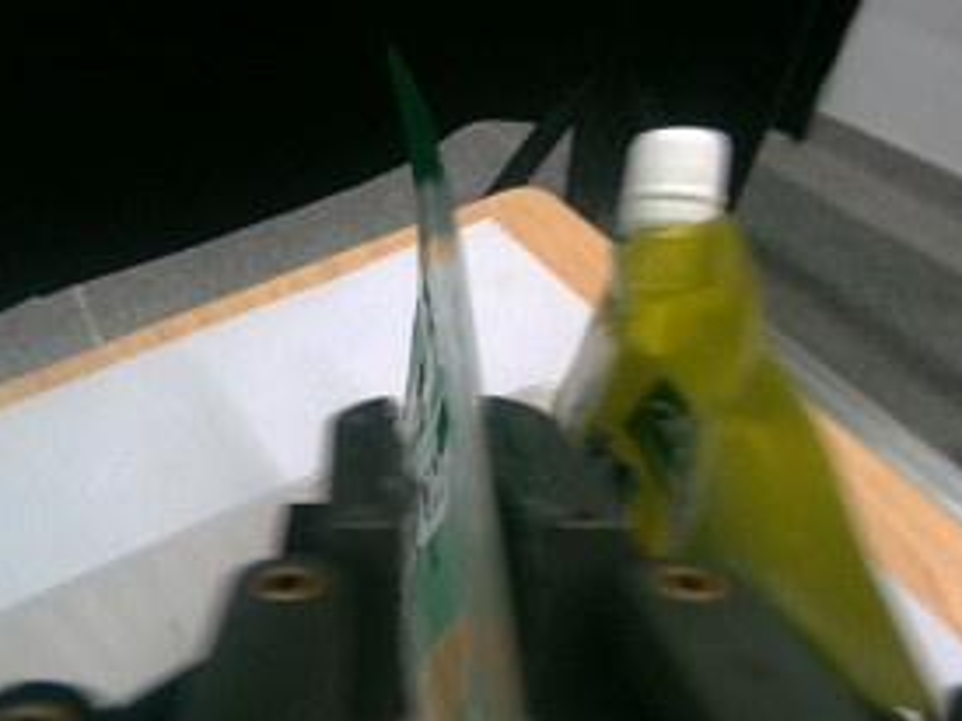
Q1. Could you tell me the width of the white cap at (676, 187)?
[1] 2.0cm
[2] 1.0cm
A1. [1] 2.0cm

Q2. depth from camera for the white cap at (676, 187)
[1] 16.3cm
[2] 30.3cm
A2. [1] 16.3cm

